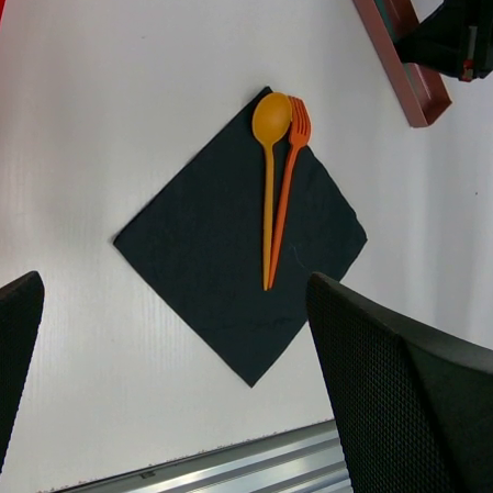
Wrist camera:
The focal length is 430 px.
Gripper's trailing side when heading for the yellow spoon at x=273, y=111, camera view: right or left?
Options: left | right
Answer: left
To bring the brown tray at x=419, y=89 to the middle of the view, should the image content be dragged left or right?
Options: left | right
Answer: left
